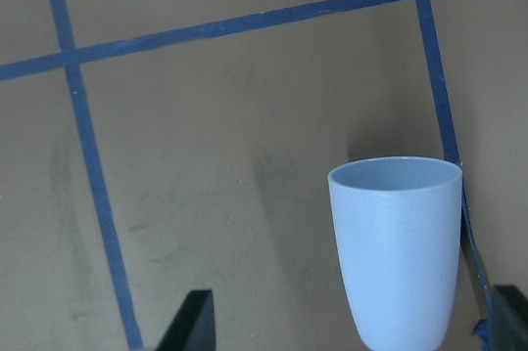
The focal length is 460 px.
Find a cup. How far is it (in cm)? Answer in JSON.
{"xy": [395, 205], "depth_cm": 23.5}
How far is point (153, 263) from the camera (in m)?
0.307
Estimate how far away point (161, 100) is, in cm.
30.0
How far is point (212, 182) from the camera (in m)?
0.305
